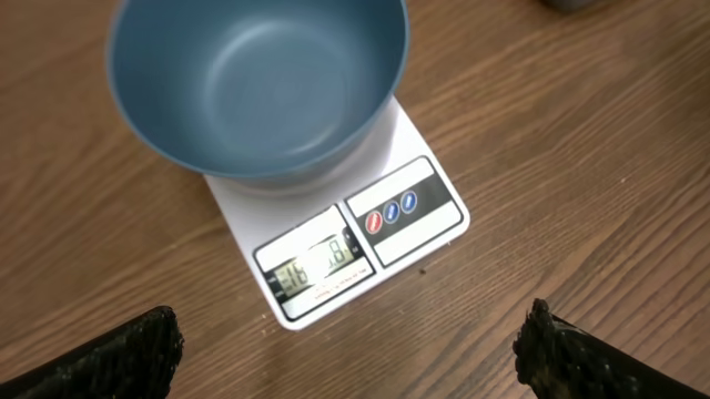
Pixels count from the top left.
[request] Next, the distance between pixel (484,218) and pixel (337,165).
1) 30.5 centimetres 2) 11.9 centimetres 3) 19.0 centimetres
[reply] 2) 11.9 centimetres
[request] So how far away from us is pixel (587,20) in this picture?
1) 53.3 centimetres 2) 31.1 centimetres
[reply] 2) 31.1 centimetres
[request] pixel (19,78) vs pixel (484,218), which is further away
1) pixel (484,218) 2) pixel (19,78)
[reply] 2) pixel (19,78)
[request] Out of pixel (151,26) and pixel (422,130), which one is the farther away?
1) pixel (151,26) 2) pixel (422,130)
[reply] 2) pixel (422,130)
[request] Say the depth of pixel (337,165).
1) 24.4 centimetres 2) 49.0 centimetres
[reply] 1) 24.4 centimetres
